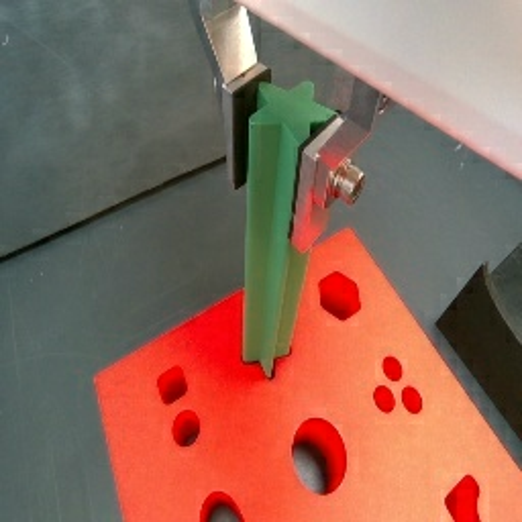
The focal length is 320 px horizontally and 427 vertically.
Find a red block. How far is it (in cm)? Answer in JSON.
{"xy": [192, 429], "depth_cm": 22.9}
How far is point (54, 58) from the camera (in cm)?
31.3
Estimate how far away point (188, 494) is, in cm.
19.2
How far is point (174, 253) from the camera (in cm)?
33.5
